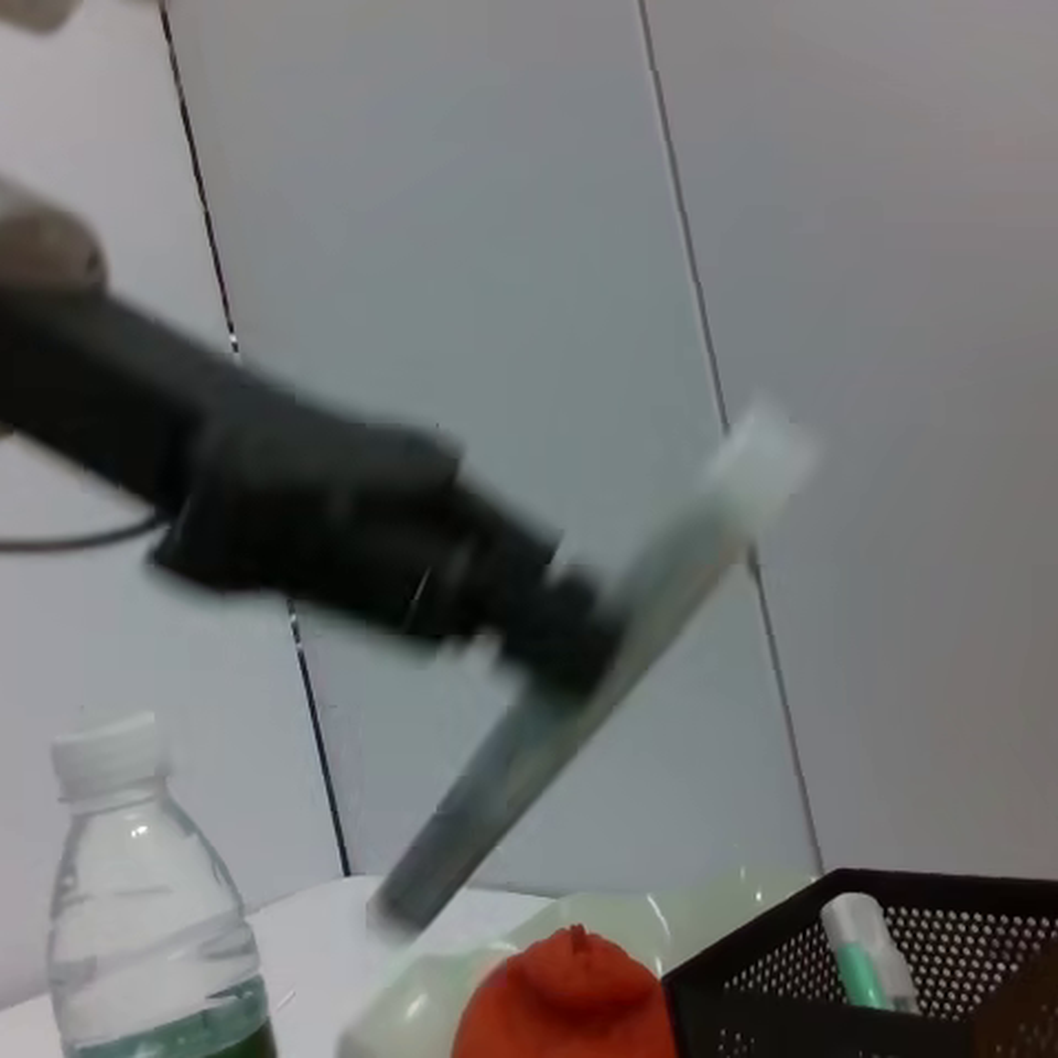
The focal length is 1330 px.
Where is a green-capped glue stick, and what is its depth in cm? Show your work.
Location: (873, 953)
Endpoints: (838, 968), (895, 949)
Span in the image = sqrt((895 - 838)^2 + (968 - 949)^2) = 60 px
Physical span ≈ 1.4 cm
Distance from the camera = focal length * physical span / span in the image = 1330 * 1.4 / 60 = 31.0 cm
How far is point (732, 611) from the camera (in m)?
0.629
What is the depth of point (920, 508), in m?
0.549
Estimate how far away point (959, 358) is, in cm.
52.6
